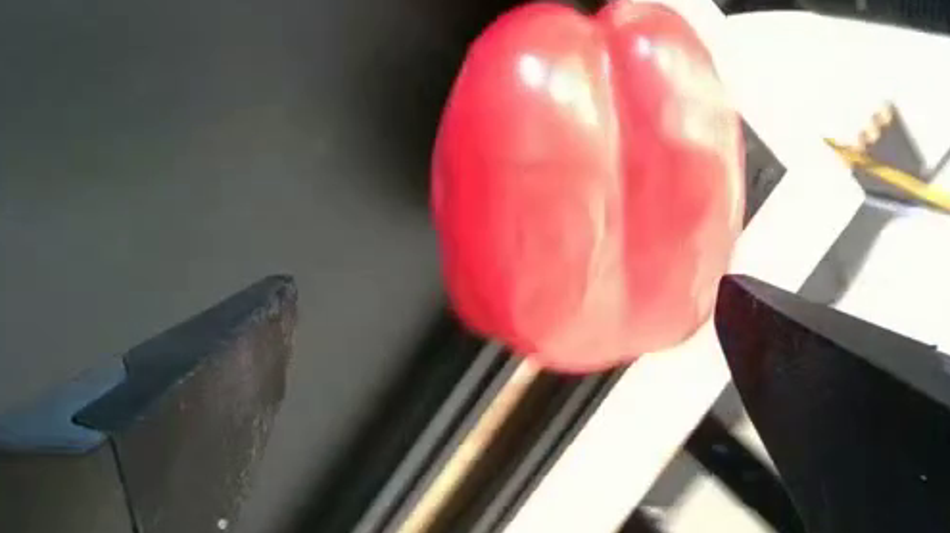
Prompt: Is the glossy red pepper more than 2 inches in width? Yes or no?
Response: Yes

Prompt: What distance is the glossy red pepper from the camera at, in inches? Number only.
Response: 6.2

